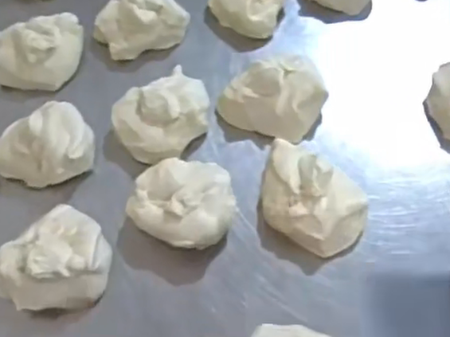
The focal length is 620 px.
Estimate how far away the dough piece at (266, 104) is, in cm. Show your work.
Edge pixels: (218, 99), (326, 99)
Actual size: about 12.4 cm
Apparent size = 326 - 218 = 108 px
Distance = focal length * actual size / apparent size = 620 * 12.4 / 108 = 71.2 cm
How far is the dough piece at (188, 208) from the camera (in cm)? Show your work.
Edge pixels: (126, 204), (236, 204)
Actual size: about 11.3 cm
Apparent size = 236 - 126 = 110 px
Distance = focal length * actual size / apparent size = 620 * 11.3 / 110 = 63.7 cm
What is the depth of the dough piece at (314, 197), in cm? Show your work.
Edge pixels: (264, 170), (361, 233)
Actual size: about 11.9 cm
Apparent size = sqrt((361 - 264)^2 + (233 - 170)^2) = 116 px
Distance = focal length * actual size / apparent size = 620 * 11.9 / 116 = 63.6 cm
